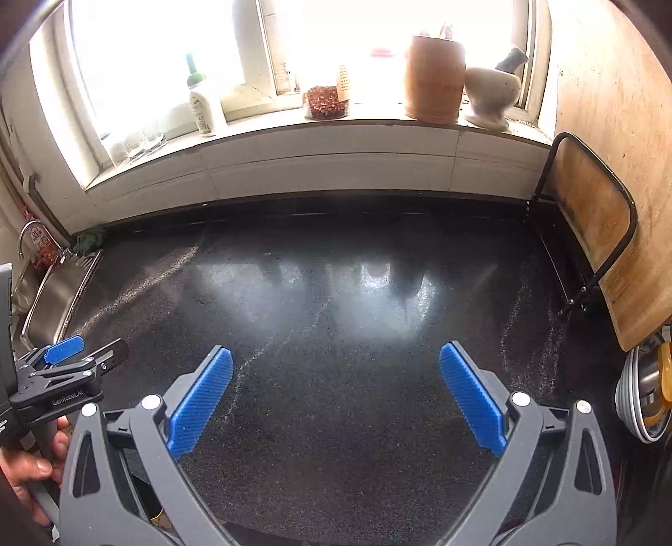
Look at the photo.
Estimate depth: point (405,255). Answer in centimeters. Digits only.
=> 39.6
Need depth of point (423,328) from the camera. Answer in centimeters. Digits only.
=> 32.2
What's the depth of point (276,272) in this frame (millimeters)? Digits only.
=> 398
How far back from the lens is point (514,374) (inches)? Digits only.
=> 10.4
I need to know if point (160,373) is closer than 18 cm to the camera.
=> no
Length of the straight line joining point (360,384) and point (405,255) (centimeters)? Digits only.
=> 20.8
